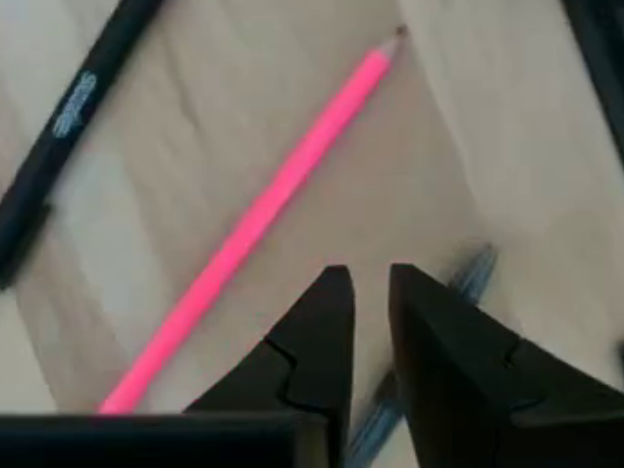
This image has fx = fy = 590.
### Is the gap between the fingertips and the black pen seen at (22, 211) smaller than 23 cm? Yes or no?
Yes

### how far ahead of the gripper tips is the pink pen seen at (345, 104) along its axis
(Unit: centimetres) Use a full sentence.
The remaining forward travel before the fingers are even with the pink pen seen at (345, 104) is 6.8 cm.

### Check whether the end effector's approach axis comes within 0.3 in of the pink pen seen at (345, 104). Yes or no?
No

